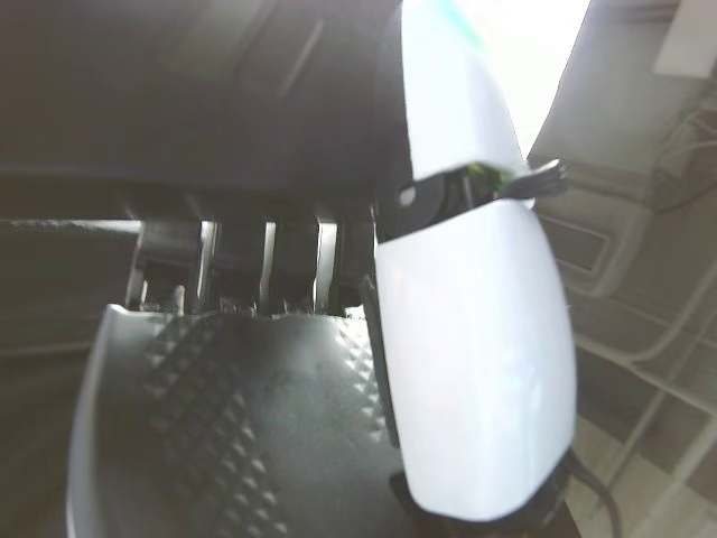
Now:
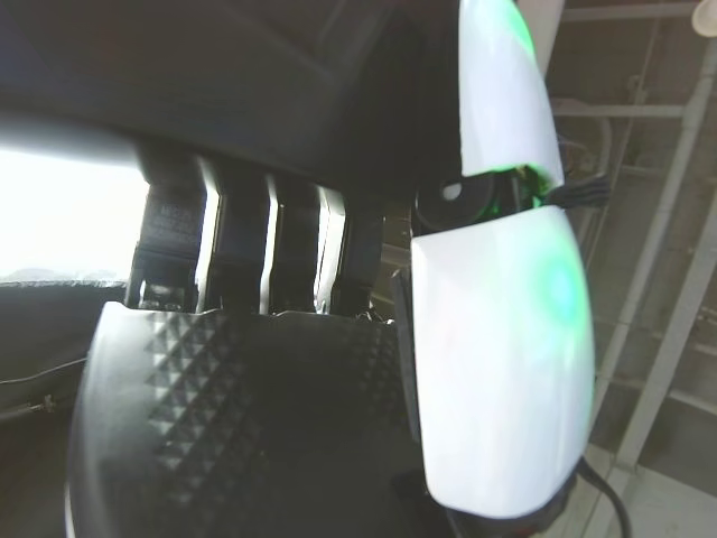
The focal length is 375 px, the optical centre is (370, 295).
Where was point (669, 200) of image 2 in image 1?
out of view
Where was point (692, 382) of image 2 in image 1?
out of view
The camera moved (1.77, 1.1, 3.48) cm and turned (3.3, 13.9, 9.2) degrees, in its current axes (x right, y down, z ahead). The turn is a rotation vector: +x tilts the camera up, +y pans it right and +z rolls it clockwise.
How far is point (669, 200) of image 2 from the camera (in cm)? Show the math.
In image 1: out of view, so can't triangulate
Estimated depth ≈ 171.9 cm
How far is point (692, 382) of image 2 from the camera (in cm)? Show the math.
In image 1: out of view, so can't triangulate
Estimated depth ≈ 210.6 cm
